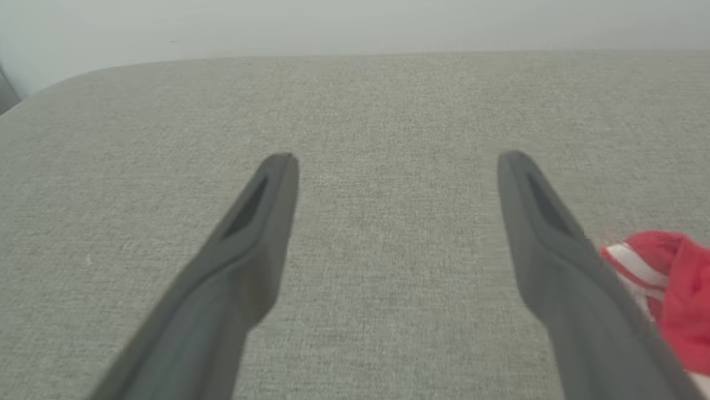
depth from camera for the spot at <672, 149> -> Approximately 276 millimeters.
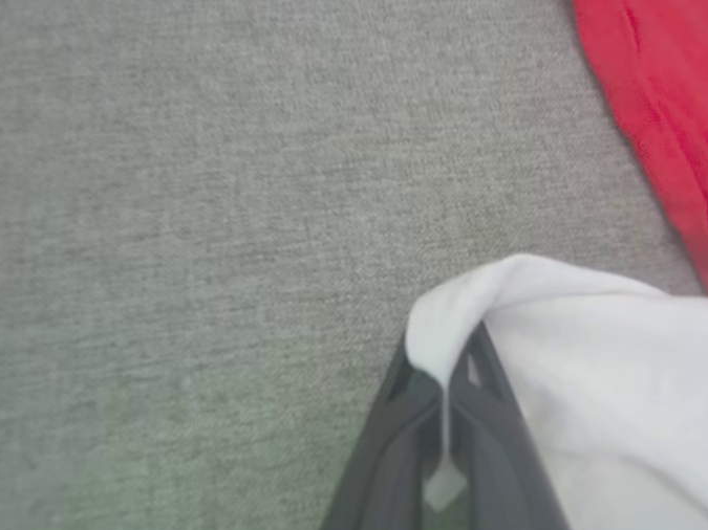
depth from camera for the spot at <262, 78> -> Approximately 134 millimeters.
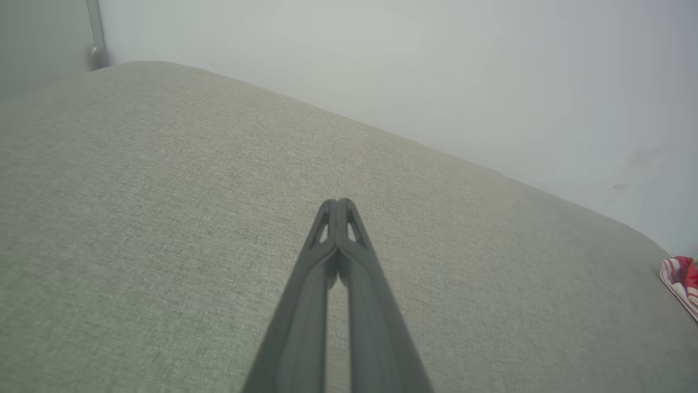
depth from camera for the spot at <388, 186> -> Approximately 319 millimeters.
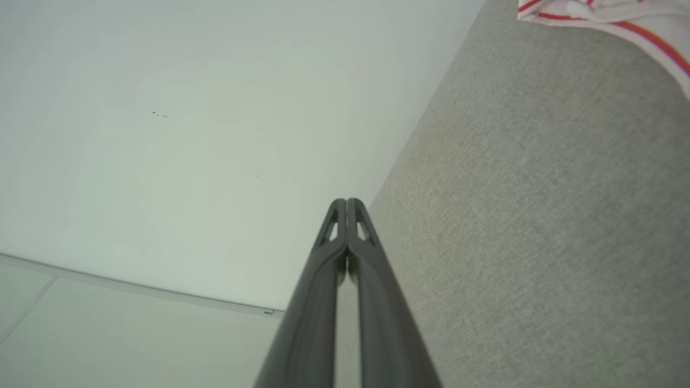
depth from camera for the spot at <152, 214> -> Approximately 742 millimeters.
